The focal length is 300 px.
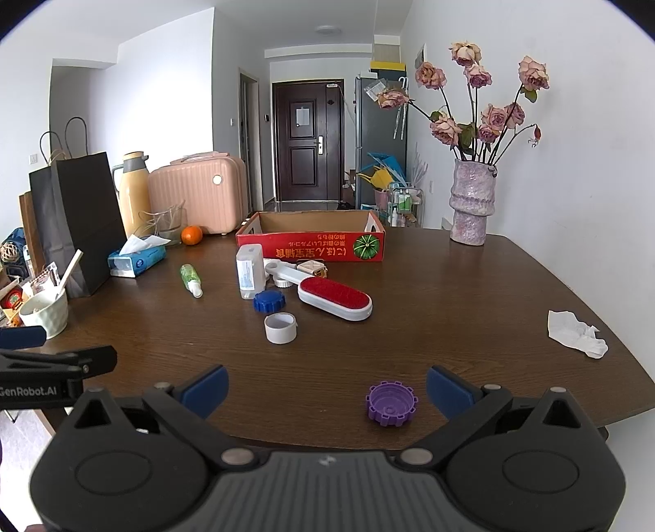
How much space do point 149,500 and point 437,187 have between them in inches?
83.66

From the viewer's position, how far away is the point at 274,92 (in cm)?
423.1

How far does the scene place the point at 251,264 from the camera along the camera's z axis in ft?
1.664

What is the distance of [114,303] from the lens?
1.721 feet

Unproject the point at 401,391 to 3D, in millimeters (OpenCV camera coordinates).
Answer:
(80, 105, 318)

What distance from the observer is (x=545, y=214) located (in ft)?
2.202

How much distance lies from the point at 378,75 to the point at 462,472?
3.648 metres

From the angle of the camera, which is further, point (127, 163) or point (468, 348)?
point (127, 163)

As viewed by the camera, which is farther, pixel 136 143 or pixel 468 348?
pixel 136 143

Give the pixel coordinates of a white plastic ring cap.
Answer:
(281, 326)

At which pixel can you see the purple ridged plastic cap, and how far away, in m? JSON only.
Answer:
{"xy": [392, 403], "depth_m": 0.308}

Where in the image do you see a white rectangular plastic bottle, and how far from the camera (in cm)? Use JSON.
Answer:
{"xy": [250, 271], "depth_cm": 51.4}

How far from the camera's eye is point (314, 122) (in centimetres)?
445.3

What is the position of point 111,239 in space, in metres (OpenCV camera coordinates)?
(-0.578, -0.149, 0.652)

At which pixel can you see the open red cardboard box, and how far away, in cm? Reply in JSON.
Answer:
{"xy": [311, 240], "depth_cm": 65.8}

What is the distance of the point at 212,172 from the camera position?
78.8 centimetres

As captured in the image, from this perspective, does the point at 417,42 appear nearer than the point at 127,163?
No

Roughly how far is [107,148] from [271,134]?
2.733 m

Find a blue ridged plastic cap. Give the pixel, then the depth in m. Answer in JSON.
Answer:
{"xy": [269, 302], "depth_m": 0.494}

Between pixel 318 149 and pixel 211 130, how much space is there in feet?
7.890

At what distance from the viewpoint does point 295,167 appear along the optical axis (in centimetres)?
484.8

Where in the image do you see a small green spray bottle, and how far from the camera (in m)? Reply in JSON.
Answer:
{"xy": [190, 279], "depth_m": 0.557}

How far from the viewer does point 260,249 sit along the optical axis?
20.96 inches
